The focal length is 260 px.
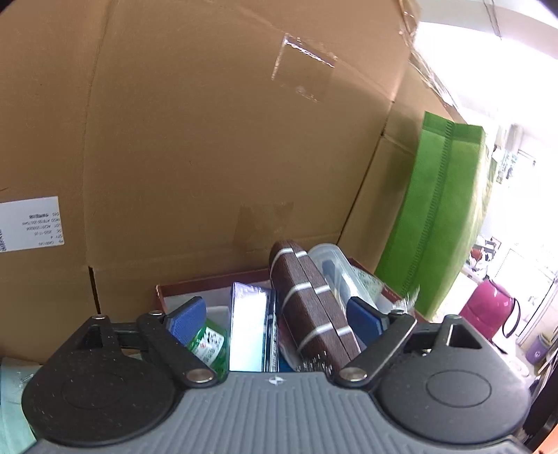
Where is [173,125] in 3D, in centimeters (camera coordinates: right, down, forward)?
(-7.4, -8.5, 16.8)

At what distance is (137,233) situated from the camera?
195mm

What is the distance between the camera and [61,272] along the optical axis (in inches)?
6.45

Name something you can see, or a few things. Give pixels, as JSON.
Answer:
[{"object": "silver packet", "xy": [249, 332]}, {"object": "notebook", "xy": [310, 307]}, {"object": "green bottle", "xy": [209, 346]}]

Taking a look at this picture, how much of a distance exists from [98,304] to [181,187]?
13.9 centimetres

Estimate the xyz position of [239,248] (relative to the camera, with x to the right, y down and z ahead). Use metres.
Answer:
(-0.036, 0.009, 0.274)

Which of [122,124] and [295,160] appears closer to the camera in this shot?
[122,124]

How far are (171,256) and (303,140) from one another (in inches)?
6.81

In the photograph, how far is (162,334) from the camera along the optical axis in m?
0.08

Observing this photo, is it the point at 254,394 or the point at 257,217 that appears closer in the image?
the point at 254,394

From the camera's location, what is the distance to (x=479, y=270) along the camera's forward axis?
0.94 metres

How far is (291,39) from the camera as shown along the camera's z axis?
17.7cm

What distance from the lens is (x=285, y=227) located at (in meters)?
0.30

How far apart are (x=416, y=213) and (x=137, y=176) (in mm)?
349

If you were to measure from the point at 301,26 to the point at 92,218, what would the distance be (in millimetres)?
239

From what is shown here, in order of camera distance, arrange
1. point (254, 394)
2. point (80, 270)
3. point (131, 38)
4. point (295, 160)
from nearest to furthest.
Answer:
1. point (254, 394)
2. point (131, 38)
3. point (80, 270)
4. point (295, 160)

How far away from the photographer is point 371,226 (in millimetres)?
420

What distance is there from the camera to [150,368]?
0.06 meters
